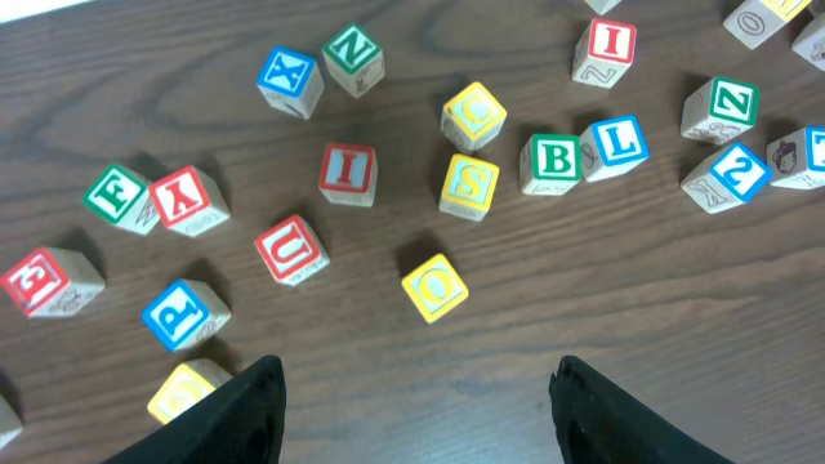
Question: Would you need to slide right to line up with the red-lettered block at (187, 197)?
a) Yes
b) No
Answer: b

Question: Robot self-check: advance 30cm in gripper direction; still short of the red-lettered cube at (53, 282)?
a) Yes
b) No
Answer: b

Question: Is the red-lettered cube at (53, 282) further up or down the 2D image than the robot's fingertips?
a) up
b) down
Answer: a

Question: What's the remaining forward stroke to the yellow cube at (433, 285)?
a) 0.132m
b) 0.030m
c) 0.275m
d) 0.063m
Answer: a

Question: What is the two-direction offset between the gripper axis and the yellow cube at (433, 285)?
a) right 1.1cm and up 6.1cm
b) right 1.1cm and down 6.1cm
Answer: b

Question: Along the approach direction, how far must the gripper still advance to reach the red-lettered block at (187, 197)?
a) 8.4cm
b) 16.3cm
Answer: b

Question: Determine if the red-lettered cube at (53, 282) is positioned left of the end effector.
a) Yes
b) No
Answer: a

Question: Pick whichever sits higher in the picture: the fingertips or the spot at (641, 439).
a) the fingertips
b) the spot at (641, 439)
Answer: a

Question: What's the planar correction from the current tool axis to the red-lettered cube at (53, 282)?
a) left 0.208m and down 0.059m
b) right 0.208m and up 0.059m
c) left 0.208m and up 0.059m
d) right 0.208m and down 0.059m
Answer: a

